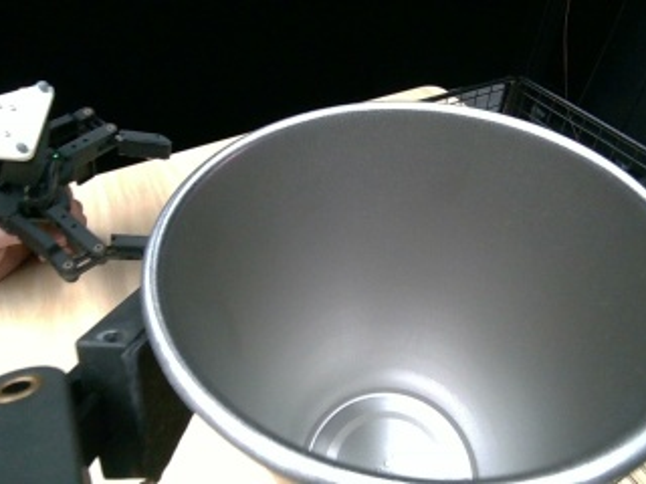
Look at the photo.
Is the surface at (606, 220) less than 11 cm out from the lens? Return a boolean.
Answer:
True
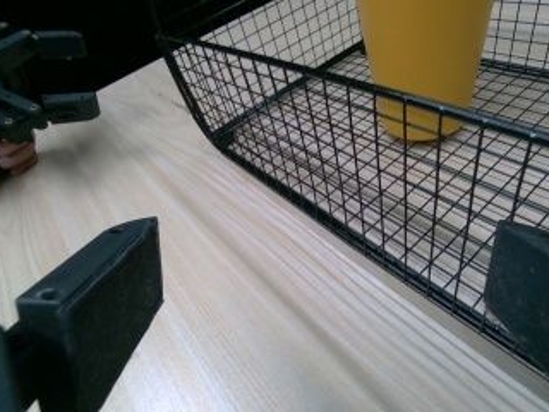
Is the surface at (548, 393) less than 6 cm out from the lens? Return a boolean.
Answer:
False
